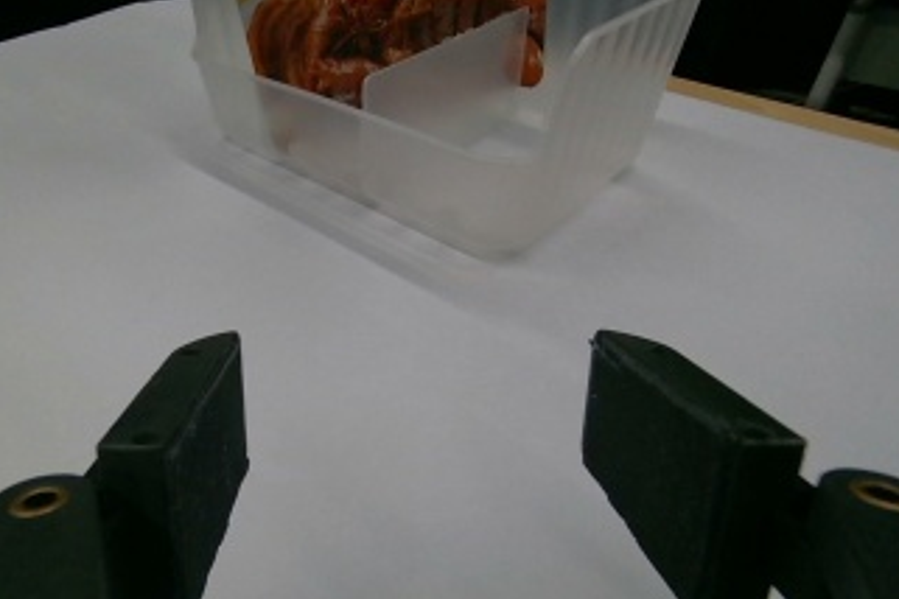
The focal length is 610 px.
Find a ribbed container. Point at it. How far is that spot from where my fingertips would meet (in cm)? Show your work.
Where the fingertips would meet: pixel (411, 365), depth ~ 11.2 cm
Ribbed container: pixel (474, 155), depth ~ 23.6 cm
Ahead = object depth - fingertip depth = 23.6 - 11.2 = 12.4 cm
Right of the fingertips ~ 3.4 cm
Down from the fingertips ~ -7.4 cm
Total distance = sqrt(ahead**2 + right**2 + down**2) = sqrt(12.4**2 + 3.4**2 + (-7.4)**2) = 14.8 cm
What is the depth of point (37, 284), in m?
0.270
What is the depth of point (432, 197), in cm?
26.4
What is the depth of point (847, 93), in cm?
137.3
